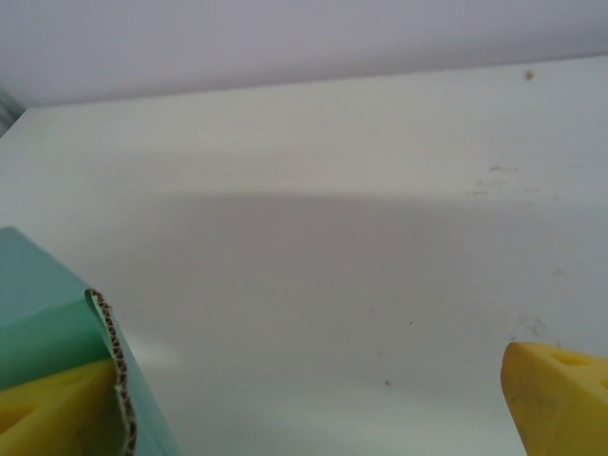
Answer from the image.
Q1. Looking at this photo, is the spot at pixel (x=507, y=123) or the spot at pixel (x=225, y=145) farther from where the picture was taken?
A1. The spot at pixel (x=225, y=145).

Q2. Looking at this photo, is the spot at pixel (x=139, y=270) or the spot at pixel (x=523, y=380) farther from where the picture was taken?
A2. The spot at pixel (x=139, y=270).

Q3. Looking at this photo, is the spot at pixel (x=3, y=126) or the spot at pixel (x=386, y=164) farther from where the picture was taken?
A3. The spot at pixel (x=3, y=126).

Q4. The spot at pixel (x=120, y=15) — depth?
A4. 0.417m.

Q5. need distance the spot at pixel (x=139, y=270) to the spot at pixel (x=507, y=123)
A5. 0.368m.

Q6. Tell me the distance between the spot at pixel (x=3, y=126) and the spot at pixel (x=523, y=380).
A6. 0.777m.

